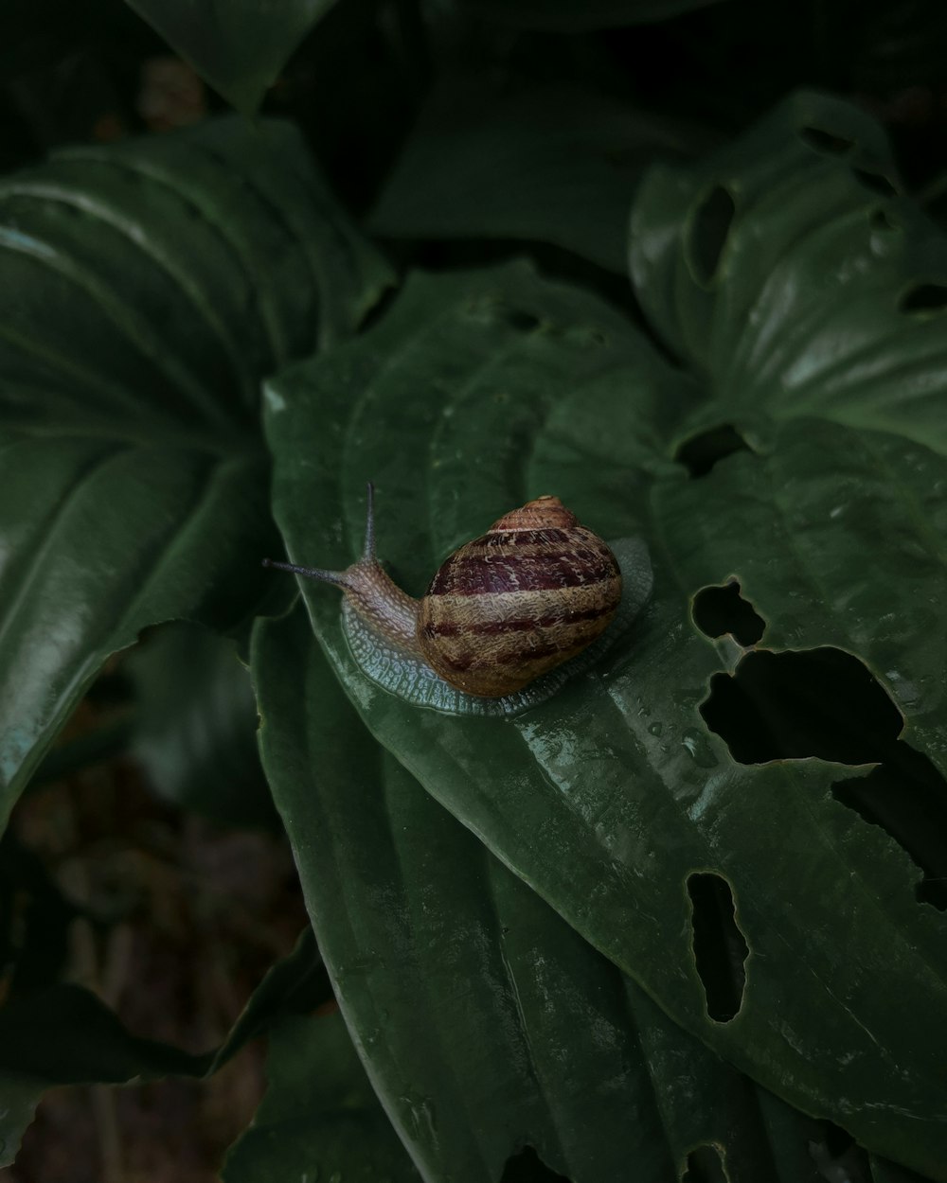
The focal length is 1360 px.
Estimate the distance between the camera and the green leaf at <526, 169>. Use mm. The distance from the camera to the green leaf at <526, 169> is 259mm.
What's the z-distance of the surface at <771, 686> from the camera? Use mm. The distance from the camera to the surface at <771, 686> comes out to 168mm.
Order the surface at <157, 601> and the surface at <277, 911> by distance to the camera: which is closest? Of the surface at <277, 911> and the surface at <157, 601>, the one nearer the lens is the surface at <157, 601>.
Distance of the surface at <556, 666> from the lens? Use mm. The surface at <556, 666> has a depth from the camera of 170mm.
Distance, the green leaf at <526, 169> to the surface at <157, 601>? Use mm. The distance of the green leaf at <526, 169> from the surface at <157, 601> is about 128mm.
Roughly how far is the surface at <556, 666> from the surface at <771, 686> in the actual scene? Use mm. The distance from the surface at <556, 666> to the surface at <771, 686> is 27mm.
